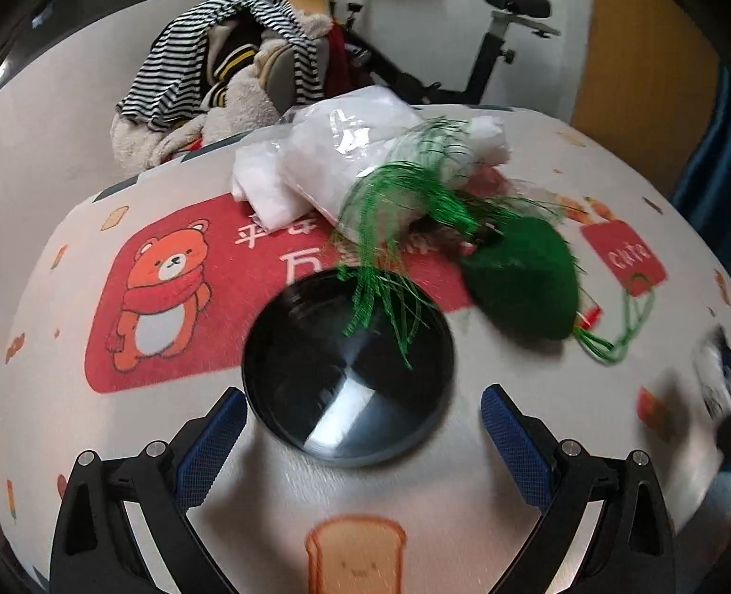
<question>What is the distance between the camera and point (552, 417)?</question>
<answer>It's about 4.3 inches away.</answer>
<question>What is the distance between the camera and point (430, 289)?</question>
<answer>It's about 6.3 inches away.</answer>
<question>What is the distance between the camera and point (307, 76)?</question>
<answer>It's about 18.3 inches away.</answer>
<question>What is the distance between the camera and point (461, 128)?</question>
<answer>It's about 7.2 inches away.</answer>
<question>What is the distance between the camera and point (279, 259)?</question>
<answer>It's about 7.1 inches away.</answer>
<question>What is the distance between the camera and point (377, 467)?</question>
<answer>It's about 4.2 inches away.</answer>
